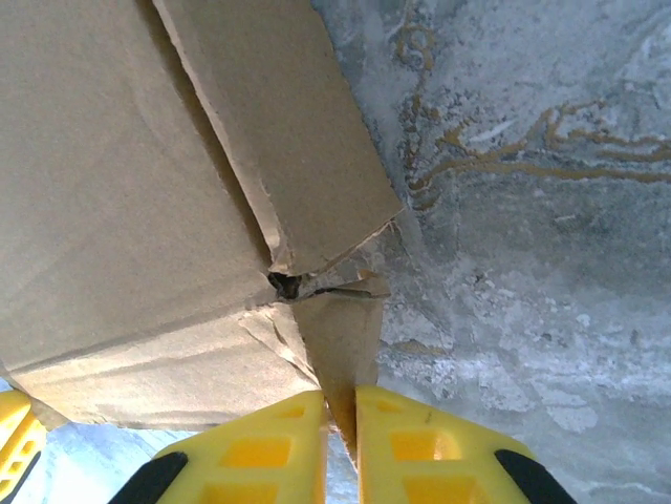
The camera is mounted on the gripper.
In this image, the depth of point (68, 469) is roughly 443 mm.
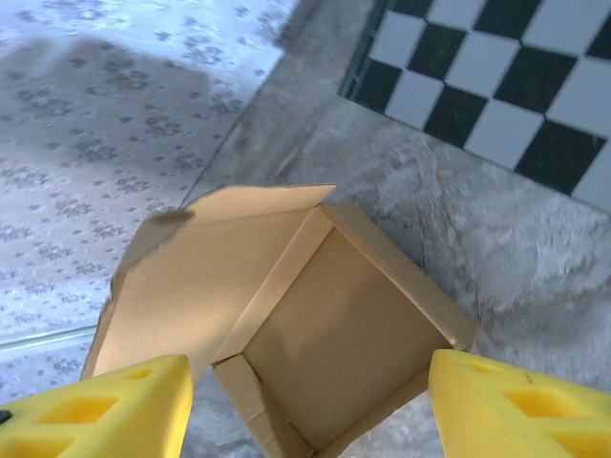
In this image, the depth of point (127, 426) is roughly 64 mm.
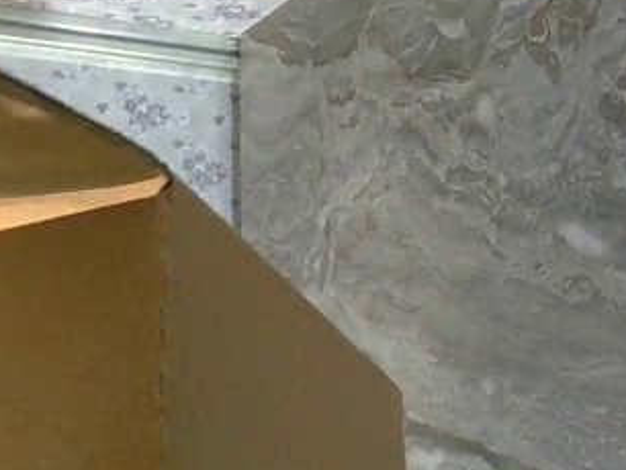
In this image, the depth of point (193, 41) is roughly 828 mm.
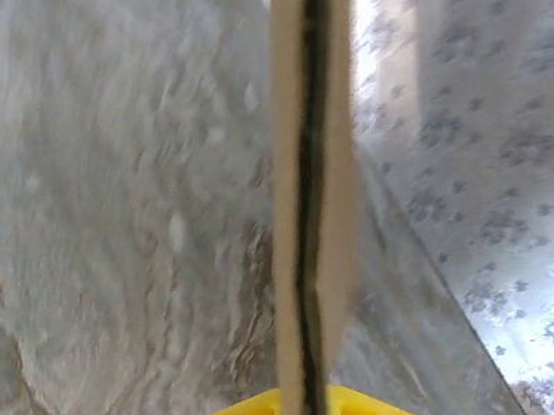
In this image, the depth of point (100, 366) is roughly 374 mm.
